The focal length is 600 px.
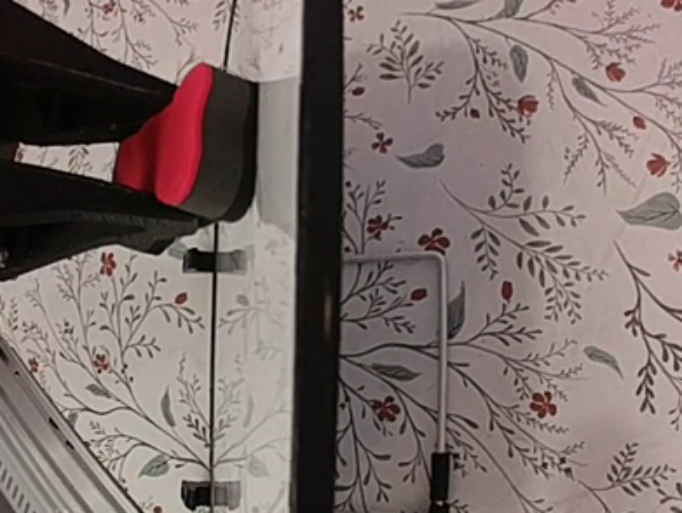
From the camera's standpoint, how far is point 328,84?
79 millimetres

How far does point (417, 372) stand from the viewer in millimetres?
321

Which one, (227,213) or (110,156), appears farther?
(110,156)

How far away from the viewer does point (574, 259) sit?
29.2 cm

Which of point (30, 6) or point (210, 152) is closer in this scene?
point (210, 152)

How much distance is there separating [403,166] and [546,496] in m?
0.198

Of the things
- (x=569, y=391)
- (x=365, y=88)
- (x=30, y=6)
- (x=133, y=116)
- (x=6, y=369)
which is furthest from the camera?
(x=30, y=6)

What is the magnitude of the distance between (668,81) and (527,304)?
145mm

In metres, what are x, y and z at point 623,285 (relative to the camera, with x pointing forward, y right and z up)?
(0.280, 0.144, -0.012)

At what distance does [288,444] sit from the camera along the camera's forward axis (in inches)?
2.93

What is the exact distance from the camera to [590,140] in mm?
295

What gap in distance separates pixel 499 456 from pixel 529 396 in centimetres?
3.5

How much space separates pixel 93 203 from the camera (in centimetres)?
14.2

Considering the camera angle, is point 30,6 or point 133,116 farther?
point 30,6

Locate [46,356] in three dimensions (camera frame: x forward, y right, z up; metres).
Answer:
(0.459, -0.251, -0.083)

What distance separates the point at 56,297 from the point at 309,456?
45.2 centimetres

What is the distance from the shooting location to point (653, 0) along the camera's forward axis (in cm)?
28.5

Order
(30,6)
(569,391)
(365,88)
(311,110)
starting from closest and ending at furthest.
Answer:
(311,110), (569,391), (365,88), (30,6)

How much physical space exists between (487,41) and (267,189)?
0.260 meters

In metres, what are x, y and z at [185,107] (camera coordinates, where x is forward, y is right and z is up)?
(0.144, -0.039, 0.038)

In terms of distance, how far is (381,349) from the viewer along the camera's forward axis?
33.2cm

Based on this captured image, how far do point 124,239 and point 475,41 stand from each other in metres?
0.247

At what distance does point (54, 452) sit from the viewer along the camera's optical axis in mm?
442
